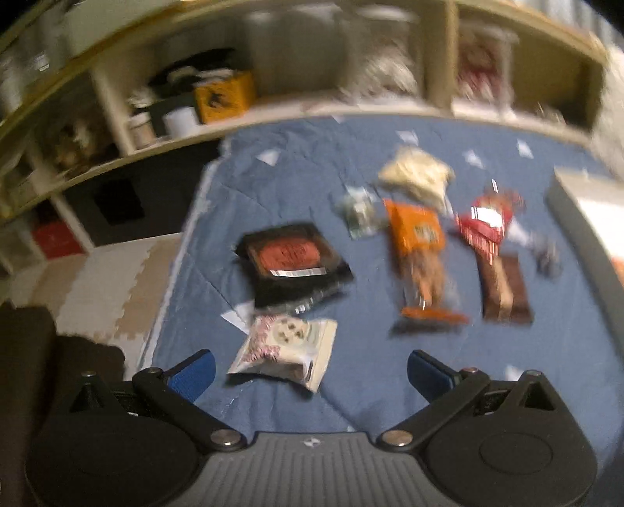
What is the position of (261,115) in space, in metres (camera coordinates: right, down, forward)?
(-0.104, -0.350, 0.527)

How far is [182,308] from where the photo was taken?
24.6 cm

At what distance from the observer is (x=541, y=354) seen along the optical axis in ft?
0.639

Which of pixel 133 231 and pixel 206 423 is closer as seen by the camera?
pixel 206 423

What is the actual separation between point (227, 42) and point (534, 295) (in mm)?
869

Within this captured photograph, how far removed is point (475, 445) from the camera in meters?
0.051

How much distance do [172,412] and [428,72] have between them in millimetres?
678

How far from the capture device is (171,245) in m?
0.697

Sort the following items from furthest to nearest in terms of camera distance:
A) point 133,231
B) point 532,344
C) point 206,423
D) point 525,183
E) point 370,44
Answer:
point 133,231
point 370,44
point 525,183
point 532,344
point 206,423

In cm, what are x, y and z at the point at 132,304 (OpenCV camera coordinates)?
(-41.4, 4.8, 58.2)

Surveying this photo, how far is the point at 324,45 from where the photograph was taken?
573 millimetres

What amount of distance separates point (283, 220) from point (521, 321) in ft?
0.849

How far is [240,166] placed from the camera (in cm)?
38.3

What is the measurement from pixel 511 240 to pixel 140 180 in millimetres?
757

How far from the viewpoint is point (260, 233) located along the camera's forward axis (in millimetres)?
248

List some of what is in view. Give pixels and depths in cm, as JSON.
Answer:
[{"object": "white cookie packet", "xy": [285, 345], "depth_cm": 19.1}, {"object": "black packet", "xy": [291, 259], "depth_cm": 23.0}, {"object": "red packet", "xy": [488, 226], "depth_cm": 25.8}, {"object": "brown bar", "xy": [503, 289], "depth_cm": 22.8}, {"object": "orange packet", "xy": [419, 250], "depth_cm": 23.6}, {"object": "blue quilt", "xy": [195, 273], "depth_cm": 27.0}]

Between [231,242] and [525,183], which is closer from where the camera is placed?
[231,242]

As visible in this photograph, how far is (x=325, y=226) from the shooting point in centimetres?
29.3
